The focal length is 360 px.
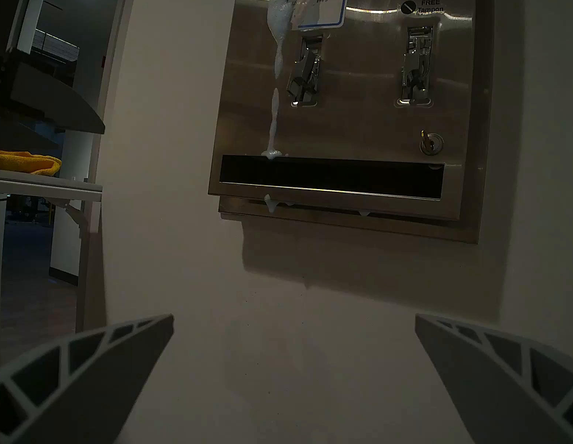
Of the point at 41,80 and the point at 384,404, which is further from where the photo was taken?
the point at 384,404

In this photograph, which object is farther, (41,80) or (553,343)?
(553,343)

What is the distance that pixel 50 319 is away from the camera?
101.29 inches

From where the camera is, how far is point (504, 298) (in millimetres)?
347

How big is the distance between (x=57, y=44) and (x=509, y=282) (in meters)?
4.74

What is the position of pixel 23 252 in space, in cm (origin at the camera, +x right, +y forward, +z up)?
(-314.6, 400.3, -36.0)

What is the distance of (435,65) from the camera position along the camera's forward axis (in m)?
0.34

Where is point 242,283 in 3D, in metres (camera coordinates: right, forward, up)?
(-0.060, 0.489, -0.084)

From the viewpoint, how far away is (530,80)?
34.5 cm

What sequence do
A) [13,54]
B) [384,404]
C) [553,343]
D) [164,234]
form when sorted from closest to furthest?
1. [13,54]
2. [553,343]
3. [384,404]
4. [164,234]

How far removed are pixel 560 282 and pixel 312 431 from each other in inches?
13.07

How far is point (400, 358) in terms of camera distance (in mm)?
386

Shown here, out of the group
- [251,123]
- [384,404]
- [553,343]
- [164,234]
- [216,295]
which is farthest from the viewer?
[164,234]

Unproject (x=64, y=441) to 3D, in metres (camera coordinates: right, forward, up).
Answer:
(-0.043, 0.061, -0.042)

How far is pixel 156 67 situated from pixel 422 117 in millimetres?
464

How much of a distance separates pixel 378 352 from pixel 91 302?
53.7 centimetres

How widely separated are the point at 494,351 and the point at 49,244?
514.6 centimetres

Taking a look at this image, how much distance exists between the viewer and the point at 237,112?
45.3 cm

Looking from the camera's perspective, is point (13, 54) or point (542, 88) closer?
point (13, 54)

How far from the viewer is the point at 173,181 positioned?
56.1cm

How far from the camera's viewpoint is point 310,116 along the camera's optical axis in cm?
40.4

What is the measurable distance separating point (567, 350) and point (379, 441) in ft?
0.74

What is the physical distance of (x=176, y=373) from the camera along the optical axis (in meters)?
0.54
